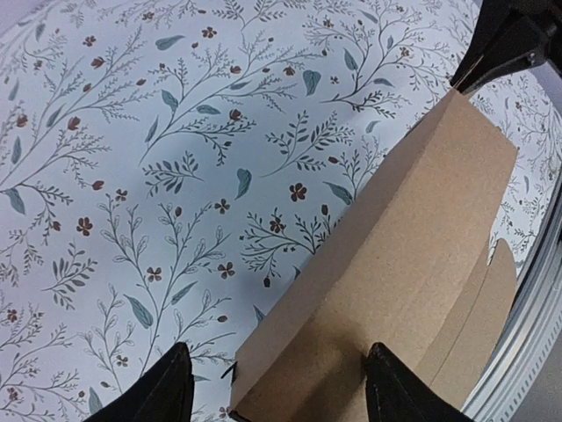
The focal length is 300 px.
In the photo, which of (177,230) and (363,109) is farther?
(363,109)

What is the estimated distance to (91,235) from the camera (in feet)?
0.752

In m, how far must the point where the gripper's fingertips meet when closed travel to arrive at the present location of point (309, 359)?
0.011

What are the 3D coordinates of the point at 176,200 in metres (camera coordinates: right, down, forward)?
(-0.089, -0.005, 0.248)

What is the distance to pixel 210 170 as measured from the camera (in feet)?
0.847

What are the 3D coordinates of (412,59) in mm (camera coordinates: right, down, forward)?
(172, -189, 327)

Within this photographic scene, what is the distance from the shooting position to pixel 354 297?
10.3 cm

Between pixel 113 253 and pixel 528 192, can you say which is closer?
pixel 113 253

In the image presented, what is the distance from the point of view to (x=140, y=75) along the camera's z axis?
26.2 cm

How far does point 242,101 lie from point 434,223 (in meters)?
0.219

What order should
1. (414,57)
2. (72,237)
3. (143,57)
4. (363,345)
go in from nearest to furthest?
(363,345)
(72,237)
(143,57)
(414,57)

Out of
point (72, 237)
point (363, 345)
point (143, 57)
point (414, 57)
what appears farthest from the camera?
point (414, 57)

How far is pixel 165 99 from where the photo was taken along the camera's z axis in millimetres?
262

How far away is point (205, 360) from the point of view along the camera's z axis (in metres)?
0.228

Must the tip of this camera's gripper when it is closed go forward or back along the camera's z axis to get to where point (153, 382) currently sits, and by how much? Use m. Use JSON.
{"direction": "back", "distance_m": 0.027}

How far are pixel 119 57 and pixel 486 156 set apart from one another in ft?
1.092

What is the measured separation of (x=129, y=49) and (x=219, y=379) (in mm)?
339

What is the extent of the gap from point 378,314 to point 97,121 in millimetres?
284

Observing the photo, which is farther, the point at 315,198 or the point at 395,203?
the point at 315,198

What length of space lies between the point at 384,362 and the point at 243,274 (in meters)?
0.181

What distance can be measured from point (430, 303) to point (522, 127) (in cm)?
44.0

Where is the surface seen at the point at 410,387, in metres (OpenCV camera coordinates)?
(0.035, 0.047, 0.063)

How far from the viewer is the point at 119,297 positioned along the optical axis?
0.737 ft

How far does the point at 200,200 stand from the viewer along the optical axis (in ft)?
0.827

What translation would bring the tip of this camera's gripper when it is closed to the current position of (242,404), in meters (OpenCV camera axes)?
(-0.013, 0.018, -0.003)

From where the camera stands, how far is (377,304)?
0.336 feet

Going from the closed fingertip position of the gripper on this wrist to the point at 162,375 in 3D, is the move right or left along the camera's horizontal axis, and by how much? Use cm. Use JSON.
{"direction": "left", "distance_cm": 3.2}
